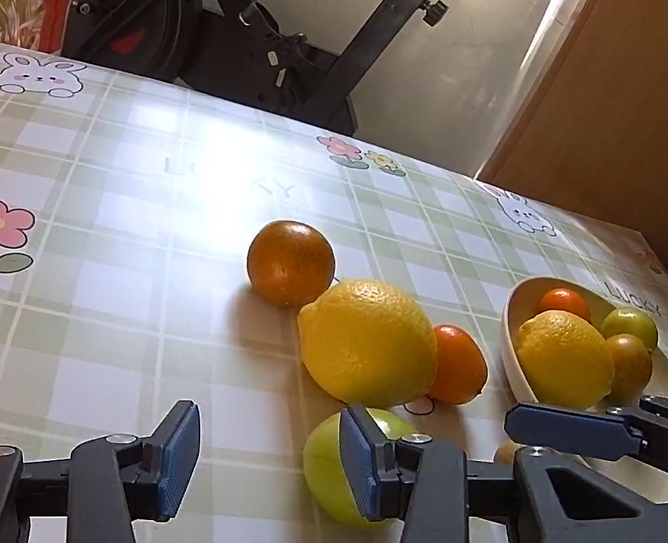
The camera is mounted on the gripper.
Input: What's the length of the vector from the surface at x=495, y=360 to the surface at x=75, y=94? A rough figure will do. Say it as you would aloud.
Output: thirty-four centimetres
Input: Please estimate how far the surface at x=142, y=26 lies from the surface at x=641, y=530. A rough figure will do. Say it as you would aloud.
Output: one hundred twenty-three centimetres
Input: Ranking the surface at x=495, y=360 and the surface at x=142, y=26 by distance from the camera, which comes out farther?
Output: the surface at x=142, y=26
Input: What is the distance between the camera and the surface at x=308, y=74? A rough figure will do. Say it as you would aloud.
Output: one hundred seven centimetres
